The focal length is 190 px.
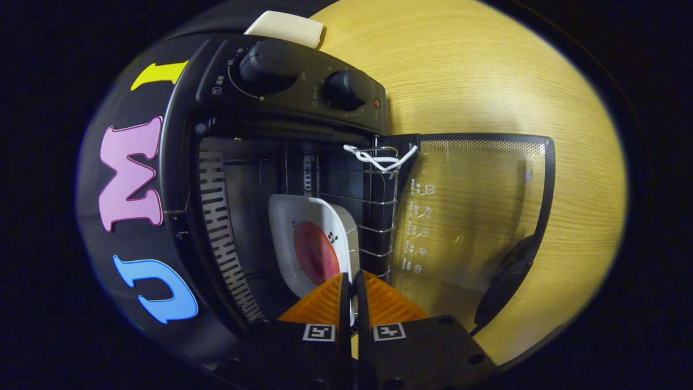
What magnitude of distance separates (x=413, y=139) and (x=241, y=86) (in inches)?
5.30

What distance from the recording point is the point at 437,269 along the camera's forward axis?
180mm

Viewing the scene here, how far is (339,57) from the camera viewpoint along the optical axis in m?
0.229

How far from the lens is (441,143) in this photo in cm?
16.3

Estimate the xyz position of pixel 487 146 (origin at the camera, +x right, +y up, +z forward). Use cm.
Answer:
(12.9, 5.2, 13.3)

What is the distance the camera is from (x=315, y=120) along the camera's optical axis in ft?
0.377

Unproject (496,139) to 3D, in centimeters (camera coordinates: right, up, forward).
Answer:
(13.6, 6.0, 12.5)

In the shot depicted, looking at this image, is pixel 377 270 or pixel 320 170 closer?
pixel 377 270

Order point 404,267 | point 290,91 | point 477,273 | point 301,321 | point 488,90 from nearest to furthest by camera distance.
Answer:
point 301,321
point 290,91
point 488,90
point 477,273
point 404,267

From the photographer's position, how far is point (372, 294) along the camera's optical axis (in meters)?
0.105

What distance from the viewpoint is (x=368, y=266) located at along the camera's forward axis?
180 millimetres

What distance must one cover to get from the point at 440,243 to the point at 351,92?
0.596ft

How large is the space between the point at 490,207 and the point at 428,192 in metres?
0.068

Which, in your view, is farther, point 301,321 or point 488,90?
point 488,90

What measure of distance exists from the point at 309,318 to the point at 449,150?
0.190 m

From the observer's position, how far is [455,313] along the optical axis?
0.165 metres

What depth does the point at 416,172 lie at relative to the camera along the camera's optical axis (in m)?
0.188

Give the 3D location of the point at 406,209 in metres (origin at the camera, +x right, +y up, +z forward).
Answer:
(0.066, -0.019, 0.199)

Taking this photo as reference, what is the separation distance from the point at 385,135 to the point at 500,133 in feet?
0.375

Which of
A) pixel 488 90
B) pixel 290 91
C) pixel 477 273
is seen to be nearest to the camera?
pixel 290 91

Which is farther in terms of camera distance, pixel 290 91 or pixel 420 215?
pixel 420 215

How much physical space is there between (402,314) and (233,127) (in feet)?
0.467

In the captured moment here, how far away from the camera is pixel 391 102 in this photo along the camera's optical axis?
0.649 feet
